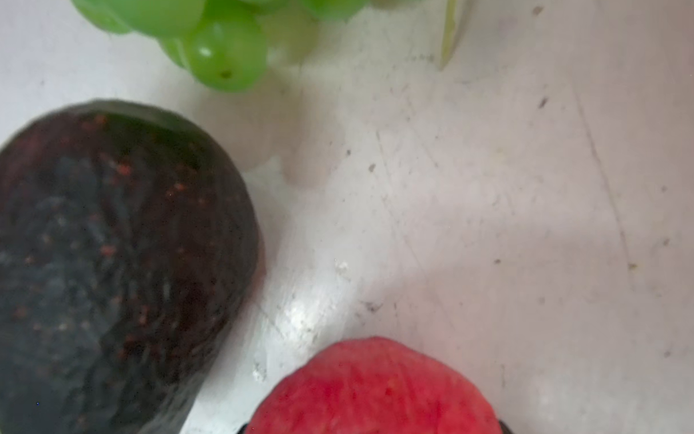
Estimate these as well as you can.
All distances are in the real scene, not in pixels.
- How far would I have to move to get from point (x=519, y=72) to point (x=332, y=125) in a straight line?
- Around 2.0 inches
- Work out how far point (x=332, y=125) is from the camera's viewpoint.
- Around 4.3 inches
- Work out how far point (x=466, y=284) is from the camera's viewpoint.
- Around 4.1 inches
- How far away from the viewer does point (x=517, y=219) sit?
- Around 3.9 inches
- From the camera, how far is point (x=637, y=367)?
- Around 3.8 inches
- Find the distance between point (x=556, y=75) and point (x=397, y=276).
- Around 2.5 inches
